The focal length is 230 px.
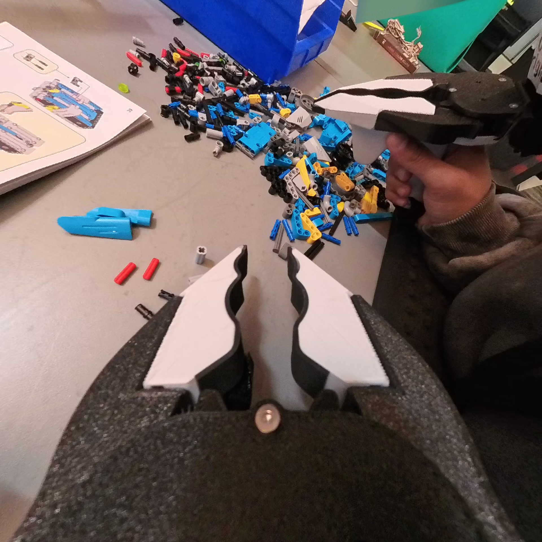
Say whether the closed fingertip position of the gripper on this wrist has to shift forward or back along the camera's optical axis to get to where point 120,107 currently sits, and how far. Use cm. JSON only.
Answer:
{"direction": "forward", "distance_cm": 4.2}

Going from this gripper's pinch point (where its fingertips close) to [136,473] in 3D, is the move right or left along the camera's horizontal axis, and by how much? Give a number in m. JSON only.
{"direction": "left", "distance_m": 0.026}

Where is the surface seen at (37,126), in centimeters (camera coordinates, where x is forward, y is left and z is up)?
(16.2, 16.6, 10.3)

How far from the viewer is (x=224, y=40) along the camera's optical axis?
30.7 cm

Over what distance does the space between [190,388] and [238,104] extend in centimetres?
31.5

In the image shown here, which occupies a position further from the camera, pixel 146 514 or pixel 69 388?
pixel 69 388

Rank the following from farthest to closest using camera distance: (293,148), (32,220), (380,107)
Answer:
(293,148) → (380,107) → (32,220)

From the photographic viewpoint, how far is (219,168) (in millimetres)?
223

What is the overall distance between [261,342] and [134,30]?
14.58 inches

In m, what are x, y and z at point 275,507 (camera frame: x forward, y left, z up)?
(0.040, -0.001, -0.041)

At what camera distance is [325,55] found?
0.483m

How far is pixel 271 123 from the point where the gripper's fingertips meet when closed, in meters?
0.206

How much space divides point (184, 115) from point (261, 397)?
0.266 metres

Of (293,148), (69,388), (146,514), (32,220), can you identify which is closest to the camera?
(146,514)

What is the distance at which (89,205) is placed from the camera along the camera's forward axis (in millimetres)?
159

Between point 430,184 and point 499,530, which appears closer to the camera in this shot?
point 499,530

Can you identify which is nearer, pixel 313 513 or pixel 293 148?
pixel 313 513

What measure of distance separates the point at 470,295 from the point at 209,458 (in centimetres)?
24.8

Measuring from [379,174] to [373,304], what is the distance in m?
0.221

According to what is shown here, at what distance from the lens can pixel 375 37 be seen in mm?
754

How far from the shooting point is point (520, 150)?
0.194 m

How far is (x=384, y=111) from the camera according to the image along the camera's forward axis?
18.5 cm

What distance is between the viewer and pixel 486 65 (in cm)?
210.7

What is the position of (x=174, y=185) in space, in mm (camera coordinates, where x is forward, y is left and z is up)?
(194, 82, 73)

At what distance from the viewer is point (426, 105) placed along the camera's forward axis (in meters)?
0.183

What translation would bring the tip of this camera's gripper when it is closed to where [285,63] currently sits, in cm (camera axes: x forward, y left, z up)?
(14.2, -1.9, 25.4)

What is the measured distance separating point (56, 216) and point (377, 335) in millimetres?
197
